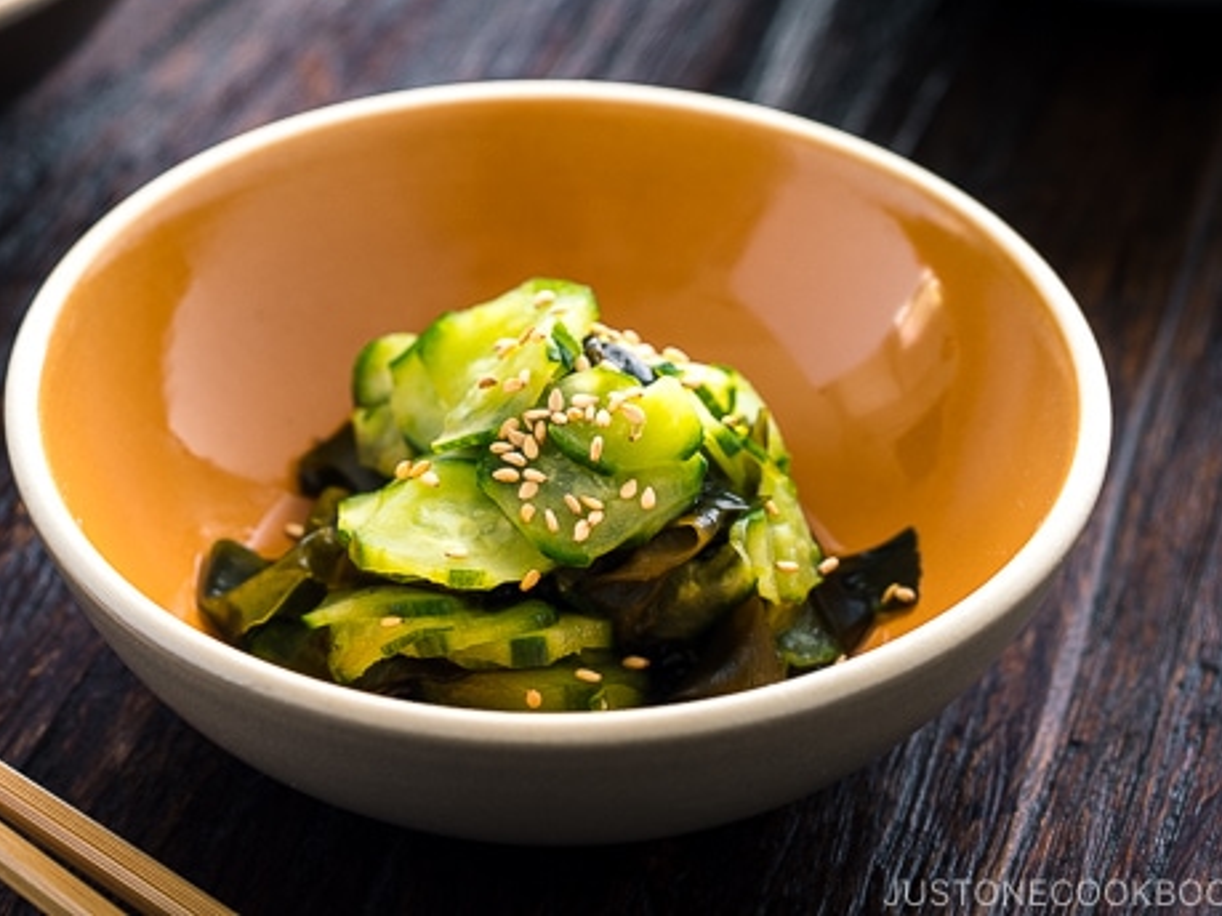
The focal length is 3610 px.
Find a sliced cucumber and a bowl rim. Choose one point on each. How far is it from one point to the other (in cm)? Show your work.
Sliced cucumber: at (413, 627), depth ≈ 41.5 cm
Bowl rim: at (557, 728), depth ≈ 38.4 cm
Offset in the image plane ≈ 1.6 cm
Depth offset = 41.5 - 38.4 = 3.1 cm
Total distance = √(offset in the image plane² + depth offset²) = √(1.6² + 3.1²) = 3.5 cm
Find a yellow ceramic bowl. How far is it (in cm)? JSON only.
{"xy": [672, 259], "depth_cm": 48.4}
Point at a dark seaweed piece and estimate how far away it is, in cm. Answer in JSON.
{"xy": [270, 581], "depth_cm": 43.6}
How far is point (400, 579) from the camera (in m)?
0.42
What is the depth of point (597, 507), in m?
0.41
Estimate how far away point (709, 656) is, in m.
0.42
